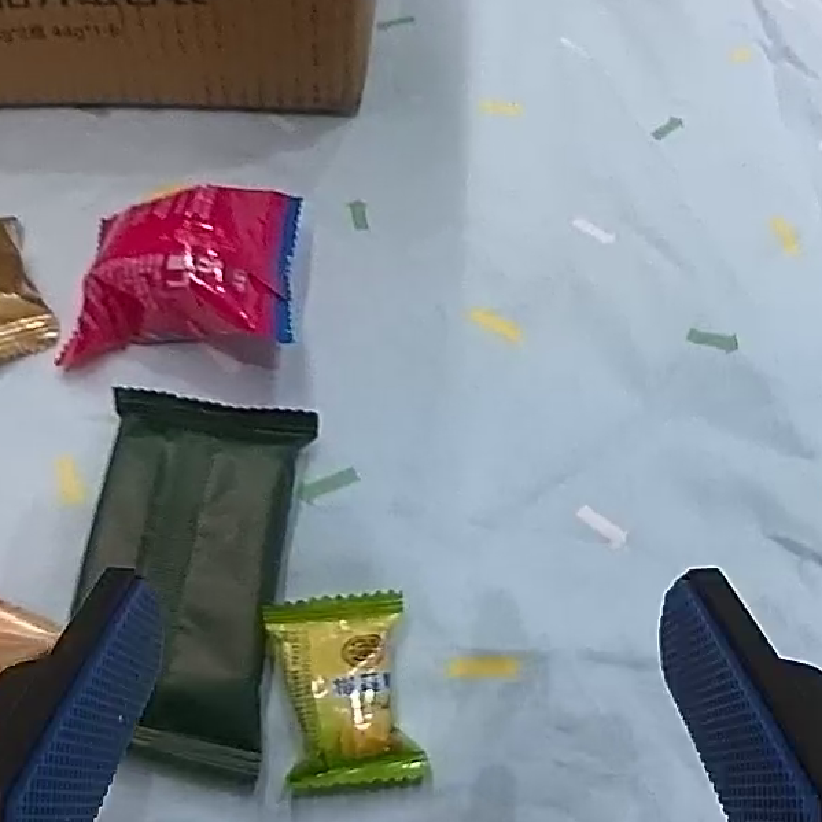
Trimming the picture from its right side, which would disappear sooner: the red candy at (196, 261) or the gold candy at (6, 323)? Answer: the red candy
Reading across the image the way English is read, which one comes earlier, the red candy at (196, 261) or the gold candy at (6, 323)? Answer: the gold candy
